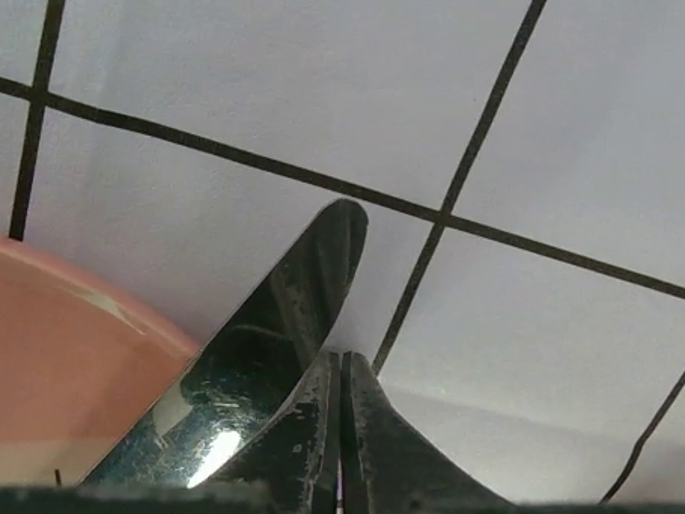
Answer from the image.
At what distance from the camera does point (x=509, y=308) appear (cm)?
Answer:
15.1 cm.
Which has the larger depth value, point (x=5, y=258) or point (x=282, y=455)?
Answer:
Point (x=5, y=258).
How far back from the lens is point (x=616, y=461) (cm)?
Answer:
17.7 cm.
